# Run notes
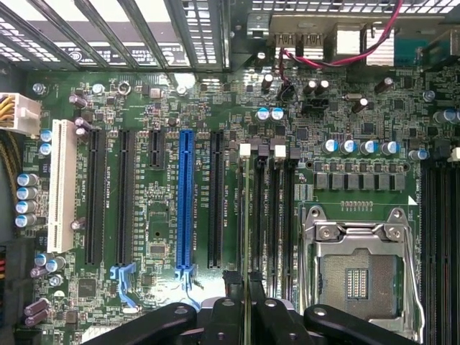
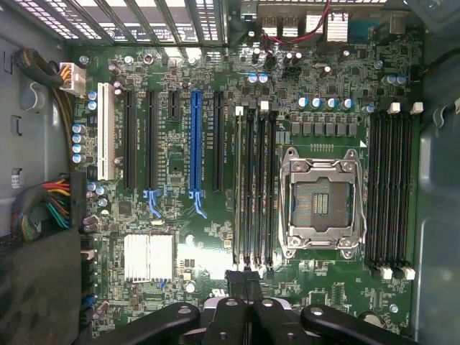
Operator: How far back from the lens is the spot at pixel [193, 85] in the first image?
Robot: 19.6 centimetres
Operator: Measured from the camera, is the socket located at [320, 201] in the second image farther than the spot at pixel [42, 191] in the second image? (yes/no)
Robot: yes
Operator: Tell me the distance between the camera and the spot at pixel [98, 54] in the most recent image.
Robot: 26.0 centimetres
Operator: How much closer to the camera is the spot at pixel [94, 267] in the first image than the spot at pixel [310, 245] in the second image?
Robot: 7.0 centimetres
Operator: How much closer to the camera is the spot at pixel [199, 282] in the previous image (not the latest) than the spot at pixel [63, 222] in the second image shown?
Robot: 4.8 centimetres
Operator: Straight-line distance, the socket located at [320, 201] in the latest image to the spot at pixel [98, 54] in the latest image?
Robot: 24.6 centimetres
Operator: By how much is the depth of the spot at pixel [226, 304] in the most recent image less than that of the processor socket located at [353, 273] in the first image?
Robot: 8.9 centimetres
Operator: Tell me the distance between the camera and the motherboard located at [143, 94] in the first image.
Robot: 19.6 centimetres
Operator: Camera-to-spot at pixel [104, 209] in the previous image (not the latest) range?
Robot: 19.3 centimetres
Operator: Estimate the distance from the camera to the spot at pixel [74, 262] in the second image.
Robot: 23.5 centimetres
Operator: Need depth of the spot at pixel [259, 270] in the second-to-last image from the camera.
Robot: 18.8 centimetres
